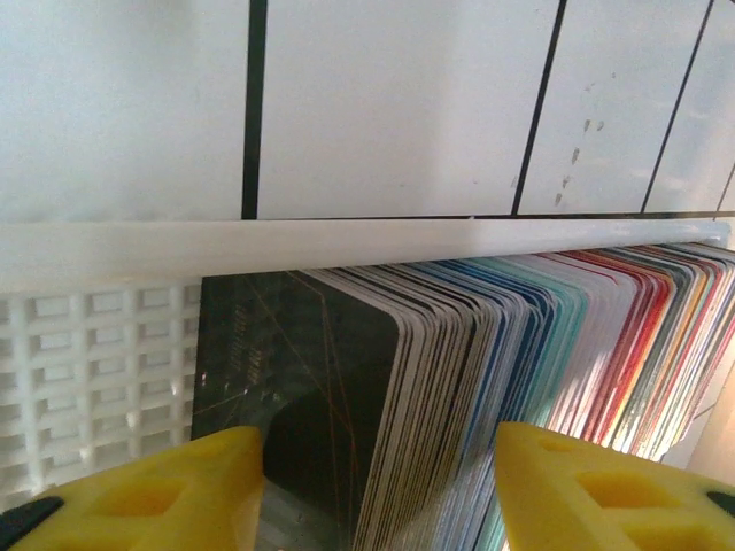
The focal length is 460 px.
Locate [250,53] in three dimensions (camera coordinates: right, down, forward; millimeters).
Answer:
(-25, -48, 95)

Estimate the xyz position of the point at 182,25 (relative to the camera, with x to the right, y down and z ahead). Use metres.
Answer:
(-0.036, -0.049, 0.086)

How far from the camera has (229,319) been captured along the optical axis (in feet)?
0.317

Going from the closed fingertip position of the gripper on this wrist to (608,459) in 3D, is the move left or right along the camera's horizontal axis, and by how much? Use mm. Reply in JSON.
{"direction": "right", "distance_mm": 36}

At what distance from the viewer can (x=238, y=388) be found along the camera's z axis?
96 millimetres

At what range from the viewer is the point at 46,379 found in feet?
0.308

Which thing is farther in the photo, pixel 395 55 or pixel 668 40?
pixel 668 40

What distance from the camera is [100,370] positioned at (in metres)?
0.100

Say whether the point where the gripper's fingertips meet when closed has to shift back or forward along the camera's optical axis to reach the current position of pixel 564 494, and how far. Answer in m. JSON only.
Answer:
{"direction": "back", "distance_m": 0.031}

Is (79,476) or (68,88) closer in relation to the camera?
(68,88)

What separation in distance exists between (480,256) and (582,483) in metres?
0.061

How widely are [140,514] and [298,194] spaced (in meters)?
0.074

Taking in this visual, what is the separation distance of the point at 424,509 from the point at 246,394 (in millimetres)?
42

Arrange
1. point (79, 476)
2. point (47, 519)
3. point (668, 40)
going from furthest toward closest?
point (668, 40) → point (79, 476) → point (47, 519)

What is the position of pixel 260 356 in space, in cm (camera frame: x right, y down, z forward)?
(-2.1, 1.5, 9.0)

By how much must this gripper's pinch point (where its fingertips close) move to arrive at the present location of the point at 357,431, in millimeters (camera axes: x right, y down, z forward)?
(-4, -9, -18)

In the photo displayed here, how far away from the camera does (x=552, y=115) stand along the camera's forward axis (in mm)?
158

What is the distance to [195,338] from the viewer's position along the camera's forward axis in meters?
0.110

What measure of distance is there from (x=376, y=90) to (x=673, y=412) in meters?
0.158

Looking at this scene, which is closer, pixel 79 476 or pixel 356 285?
pixel 356 285

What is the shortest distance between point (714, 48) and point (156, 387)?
266 mm

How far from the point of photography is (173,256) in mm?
86

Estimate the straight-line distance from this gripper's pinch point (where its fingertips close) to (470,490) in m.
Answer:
0.023

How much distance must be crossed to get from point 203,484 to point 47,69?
74 millimetres

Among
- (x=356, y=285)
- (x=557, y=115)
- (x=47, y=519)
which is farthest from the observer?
(x=557, y=115)

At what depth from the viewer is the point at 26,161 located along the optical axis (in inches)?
3.15

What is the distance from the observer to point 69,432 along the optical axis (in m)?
0.101
